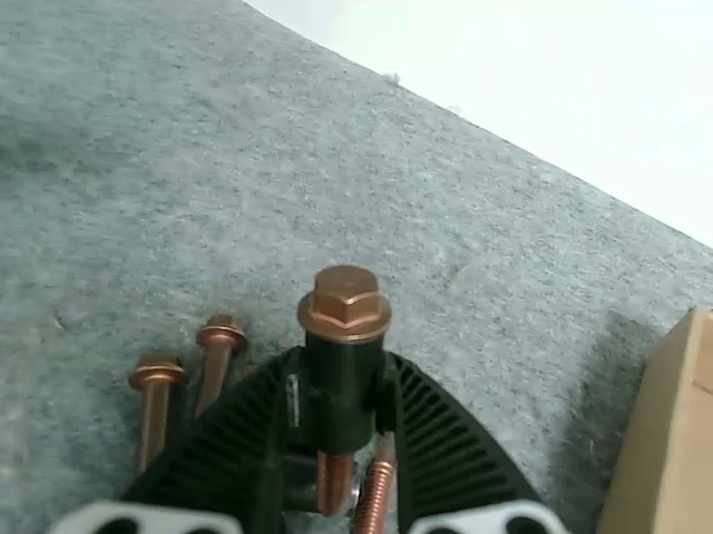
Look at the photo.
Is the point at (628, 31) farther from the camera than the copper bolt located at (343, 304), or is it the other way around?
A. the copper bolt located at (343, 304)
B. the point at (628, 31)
B
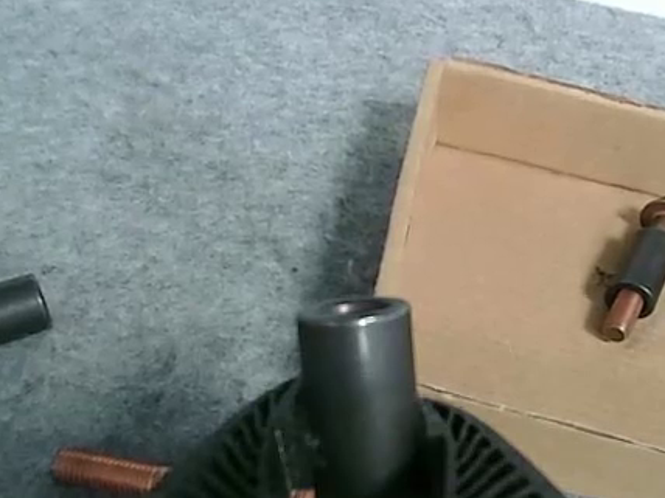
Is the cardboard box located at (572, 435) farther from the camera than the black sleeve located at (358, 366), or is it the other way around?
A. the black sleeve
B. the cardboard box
B
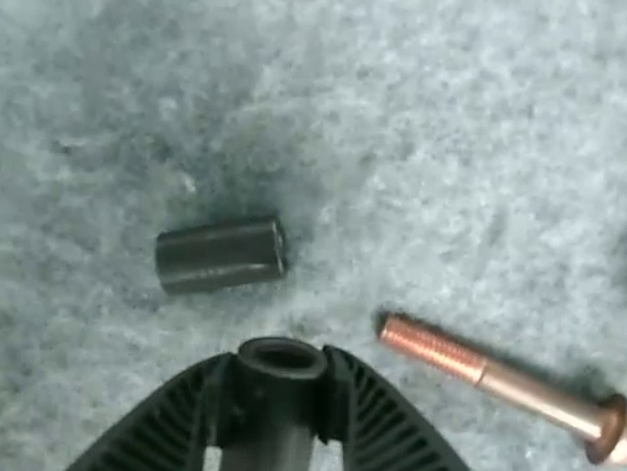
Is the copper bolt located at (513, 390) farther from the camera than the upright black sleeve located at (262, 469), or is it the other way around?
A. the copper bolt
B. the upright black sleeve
A
